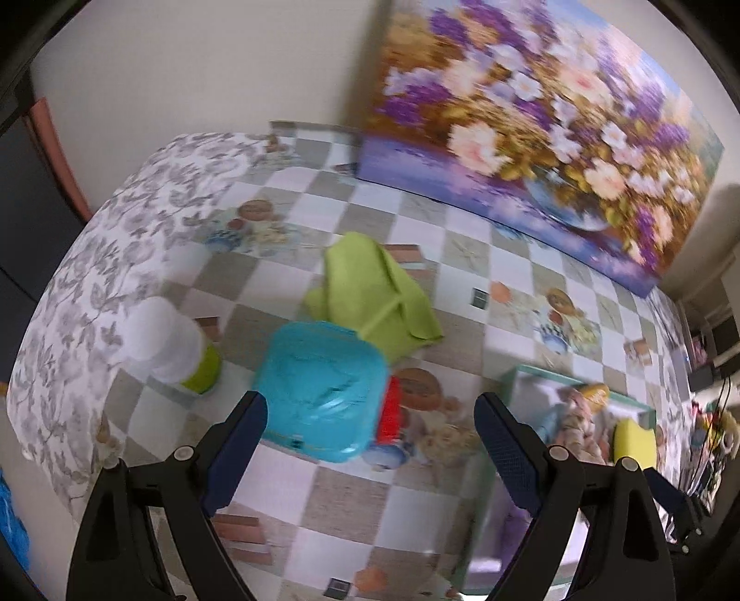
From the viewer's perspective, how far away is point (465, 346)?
282 millimetres

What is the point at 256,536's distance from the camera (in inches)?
7.05

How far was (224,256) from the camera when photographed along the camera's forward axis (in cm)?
30.2

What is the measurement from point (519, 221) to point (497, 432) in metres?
0.371

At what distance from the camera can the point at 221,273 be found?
291 mm

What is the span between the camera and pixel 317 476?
0.700 ft

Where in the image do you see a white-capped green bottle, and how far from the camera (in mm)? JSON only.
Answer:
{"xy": [171, 345], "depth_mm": 156}

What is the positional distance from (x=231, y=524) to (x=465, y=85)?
53.5 cm

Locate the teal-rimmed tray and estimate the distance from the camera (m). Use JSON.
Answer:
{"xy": [574, 382], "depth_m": 0.241}

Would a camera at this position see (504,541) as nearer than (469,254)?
Yes

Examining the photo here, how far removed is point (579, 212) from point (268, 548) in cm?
55.8

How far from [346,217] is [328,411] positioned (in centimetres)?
26.0

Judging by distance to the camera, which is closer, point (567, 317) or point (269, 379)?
point (269, 379)

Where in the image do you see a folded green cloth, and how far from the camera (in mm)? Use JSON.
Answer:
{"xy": [377, 289], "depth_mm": 290}

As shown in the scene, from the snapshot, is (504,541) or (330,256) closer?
(504,541)

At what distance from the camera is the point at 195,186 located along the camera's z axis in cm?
35.7

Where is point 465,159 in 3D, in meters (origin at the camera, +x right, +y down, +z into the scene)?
(0.130, -0.212, 0.322)

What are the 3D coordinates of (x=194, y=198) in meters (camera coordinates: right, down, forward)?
(-0.267, -0.182, 0.345)

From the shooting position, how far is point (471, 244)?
34.6cm

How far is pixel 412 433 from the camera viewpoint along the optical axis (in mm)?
239
